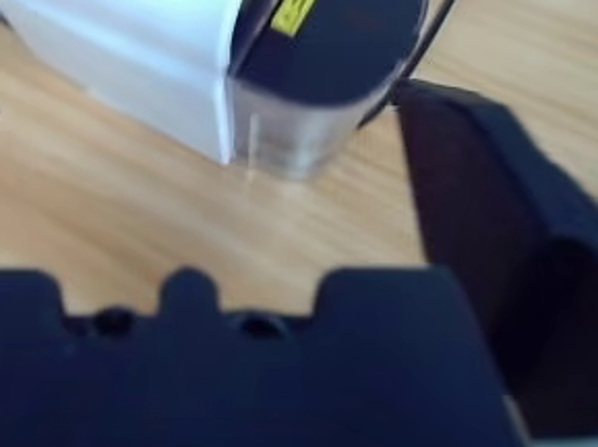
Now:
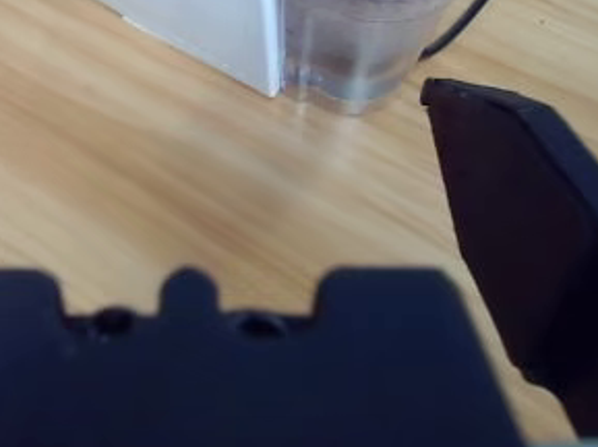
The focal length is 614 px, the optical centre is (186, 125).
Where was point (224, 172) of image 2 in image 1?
[182, 235]
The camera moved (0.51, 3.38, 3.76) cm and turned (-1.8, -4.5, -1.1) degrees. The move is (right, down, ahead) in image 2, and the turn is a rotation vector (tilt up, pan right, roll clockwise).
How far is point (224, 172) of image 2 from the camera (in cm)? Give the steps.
Match in image 1: (182, 235)
Lens distortion: small
Without the rotation = (182, 235) rotated by (1.8, 4.5, 1.1) degrees = (228, 216)
Shift in y = 216 - 172 = 44 px
Pixels from centre = 216 - 125 = 91 px
Depth = (focal length * move down - pixels from centre * move ahead) / shift = (614 * 3.38 - 91 * 3.76) / 44 = (2075.32 - 342.16) / 44 = 1733.16 / 44 = 39.4 cm
